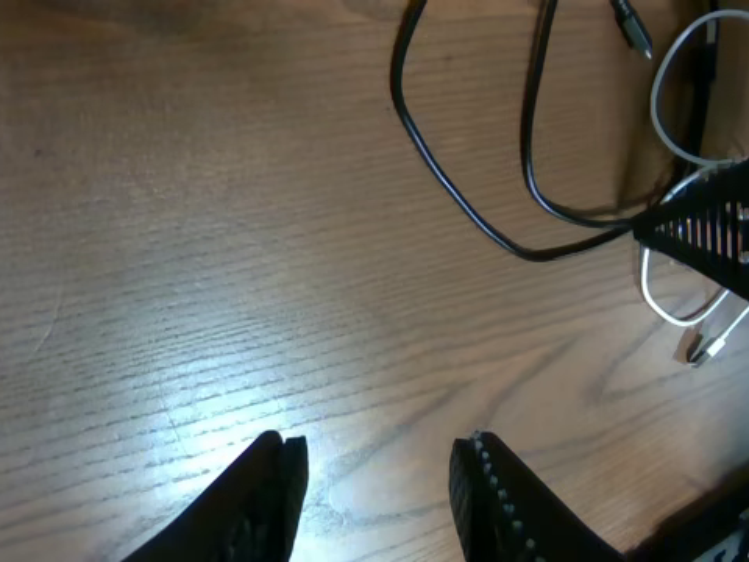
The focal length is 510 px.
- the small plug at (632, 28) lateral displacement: Right: 13.3 centimeters.
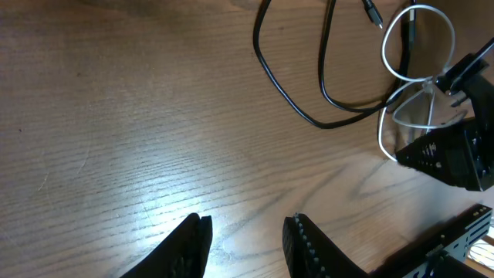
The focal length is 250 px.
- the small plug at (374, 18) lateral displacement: Right: 13.6 centimeters.
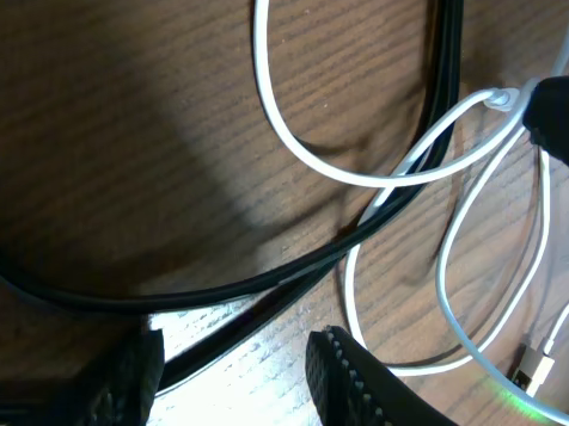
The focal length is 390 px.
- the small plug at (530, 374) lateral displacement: Right: 15.3 centimeters.
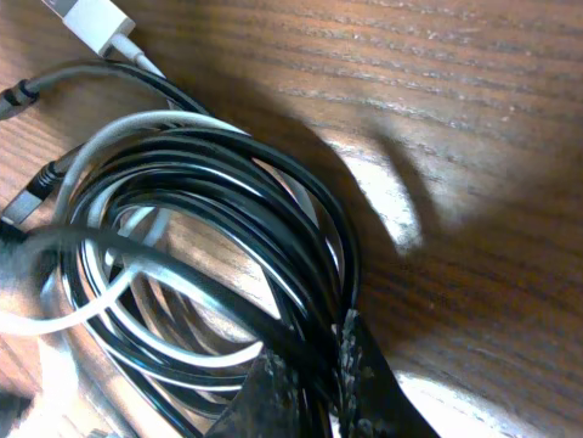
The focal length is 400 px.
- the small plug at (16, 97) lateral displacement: Left: 10.3 centimeters.
